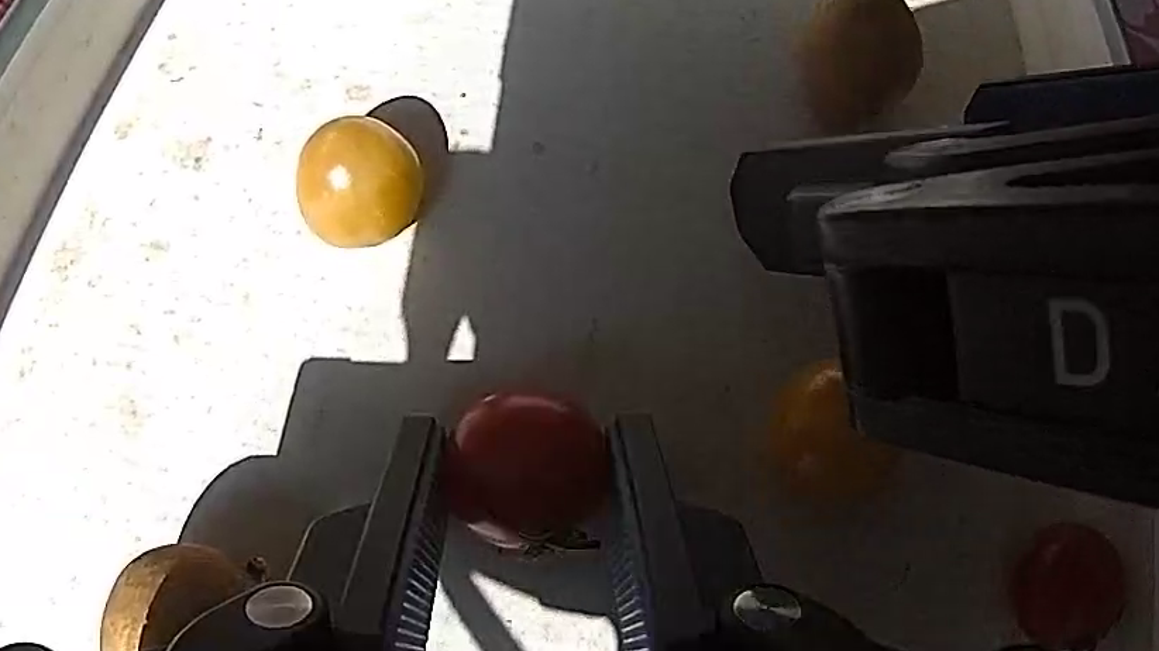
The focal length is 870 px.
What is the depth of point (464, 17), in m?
0.177
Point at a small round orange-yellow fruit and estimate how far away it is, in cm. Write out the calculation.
Pixel: (358, 168)
Edges: (360, 116), (360, 245)
Size in the image = 245 - 116 = 129 px
Actual size: about 2.1 cm
Distance = focal length * actual size / size in the image = 870 * 2.1 / 129 = 14.2 cm
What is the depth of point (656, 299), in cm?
14.4
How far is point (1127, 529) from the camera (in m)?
0.110
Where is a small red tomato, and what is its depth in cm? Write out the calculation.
Pixel: (530, 461)
Edges: (526, 393), (526, 546)
Size in the image = 546 - 393 = 153 px
Actual size: about 2.1 cm
Distance = focal length * actual size / size in the image = 870 * 2.1 / 153 = 11.9 cm
